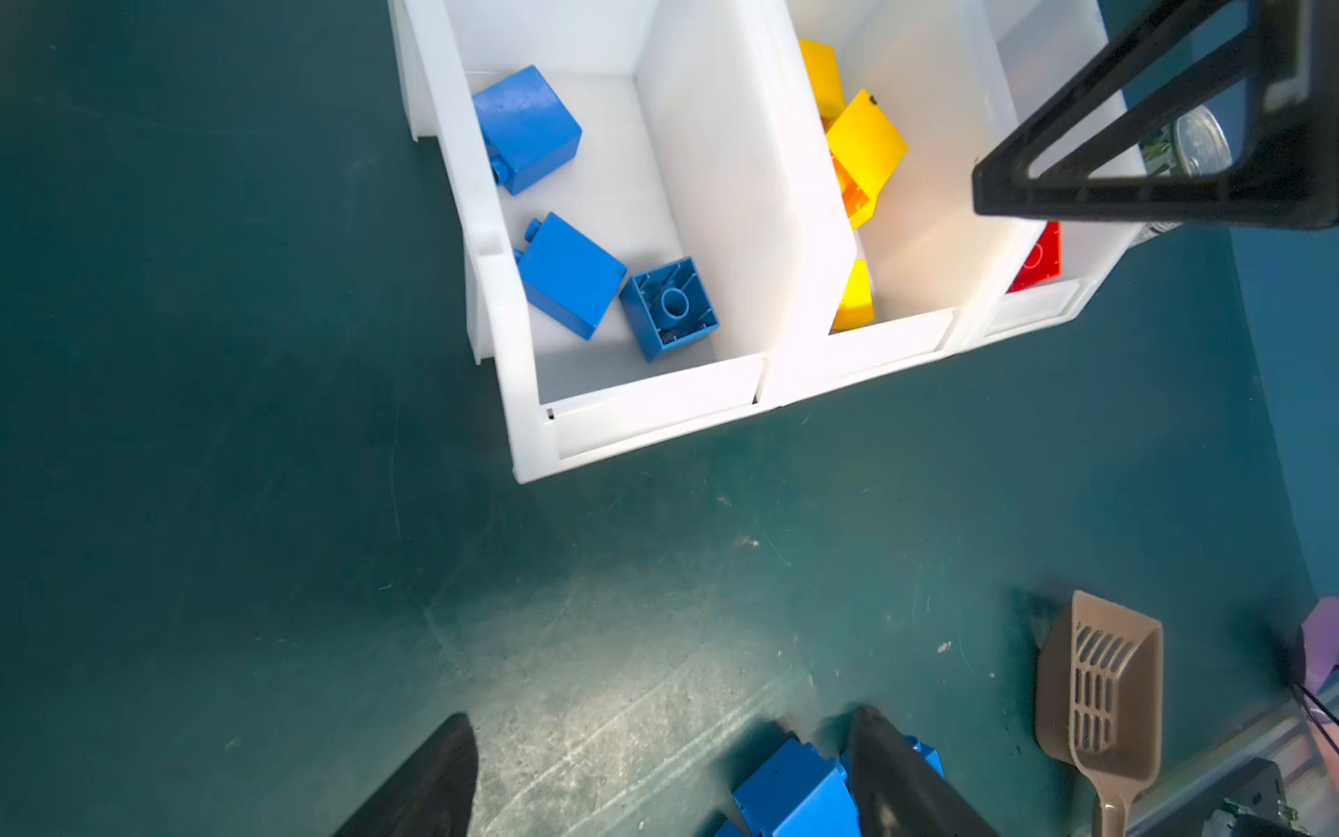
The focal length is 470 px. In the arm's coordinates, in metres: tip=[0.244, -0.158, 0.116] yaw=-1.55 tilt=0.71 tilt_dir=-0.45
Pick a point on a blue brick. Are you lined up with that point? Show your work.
Blue brick: pixel (574, 274)
Going straight down, the gripper lands at: (564, 621)
Offset right in the picture ≈ -0.002 m
Offset up in the picture ≈ 0.132 m
Picture right, in the arm's axes = (cos(yaw), sin(yaw)) = (cos(-1.55), sin(-1.55)) = (0.021, -1.000)
Picture up, in the arm's axes = (-sin(yaw), cos(yaw)) = (1.000, 0.021)
Move = offset right × picture right + offset up × picture up = -0.002 × (0.021, -1.000) + 0.132 × (1.000, 0.021) = (0.132, 0.005) m
New position = tip + move = (0.244, -0.158) + (0.132, 0.005) = (0.376, -0.153) m
Length of the move = √(0.132² + 0.005²) = 0.132 m
Lined up (within 0.02 m)? 0.132 ≥ 0.02, so no
